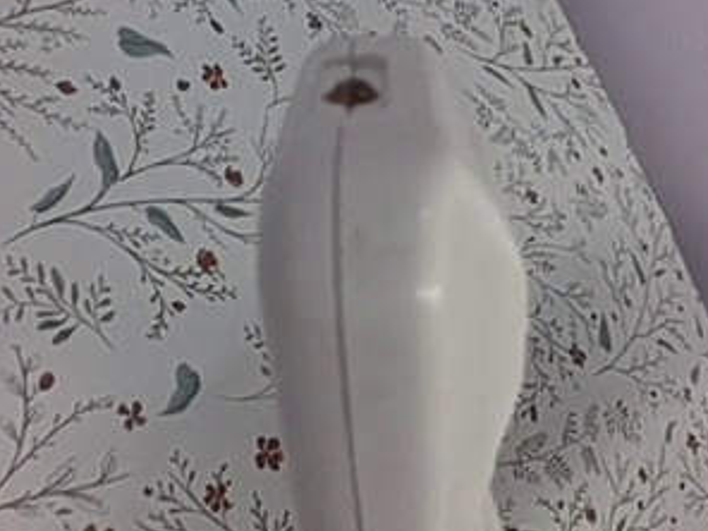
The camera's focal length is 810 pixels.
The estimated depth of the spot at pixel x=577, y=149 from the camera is 0.689 metres.
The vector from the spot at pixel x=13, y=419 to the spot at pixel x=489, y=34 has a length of 0.516 metres.
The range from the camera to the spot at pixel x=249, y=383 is 0.370 metres.
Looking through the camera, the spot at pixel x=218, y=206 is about 0.398 metres away.
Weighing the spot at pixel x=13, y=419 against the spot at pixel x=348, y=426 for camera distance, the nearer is the spot at pixel x=348, y=426.
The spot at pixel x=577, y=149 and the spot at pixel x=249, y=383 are 0.430 metres apart.
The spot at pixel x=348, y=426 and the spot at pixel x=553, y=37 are 0.758 metres apart.
